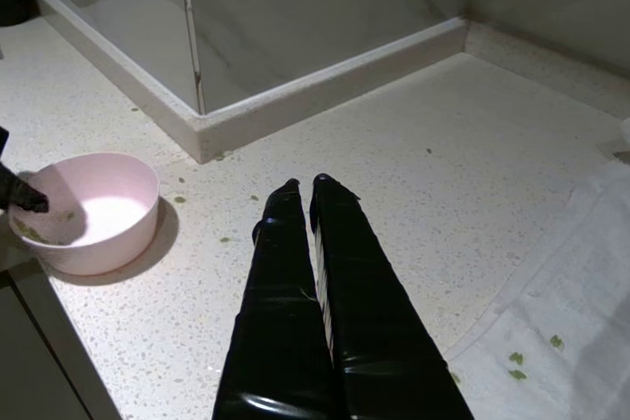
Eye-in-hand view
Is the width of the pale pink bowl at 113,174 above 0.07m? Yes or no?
yes
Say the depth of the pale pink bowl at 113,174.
Roughly 47.3cm from the viewpoint.
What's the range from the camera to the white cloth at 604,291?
Depth: 38.9cm.
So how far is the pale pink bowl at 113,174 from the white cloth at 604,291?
Straight line: 41.8cm.
